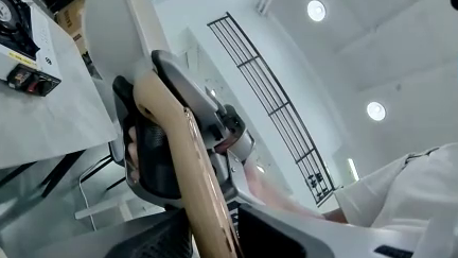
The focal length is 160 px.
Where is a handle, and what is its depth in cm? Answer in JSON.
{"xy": [205, 211], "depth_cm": 7.4}
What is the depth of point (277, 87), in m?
3.448
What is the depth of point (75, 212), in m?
0.850
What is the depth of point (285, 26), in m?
3.270
